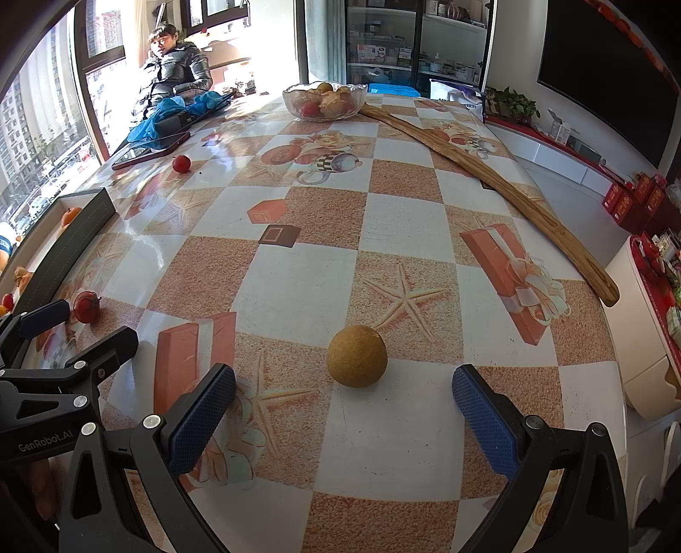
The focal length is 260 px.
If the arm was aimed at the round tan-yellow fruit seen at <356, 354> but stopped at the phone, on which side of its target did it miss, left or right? Left.
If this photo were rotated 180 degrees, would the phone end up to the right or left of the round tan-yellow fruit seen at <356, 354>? Right.
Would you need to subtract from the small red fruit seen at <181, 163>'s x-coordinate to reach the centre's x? No.
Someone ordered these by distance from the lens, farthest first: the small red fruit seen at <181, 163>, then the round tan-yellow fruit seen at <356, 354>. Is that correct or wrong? Correct.
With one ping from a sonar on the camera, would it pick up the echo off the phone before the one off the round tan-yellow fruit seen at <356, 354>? No.
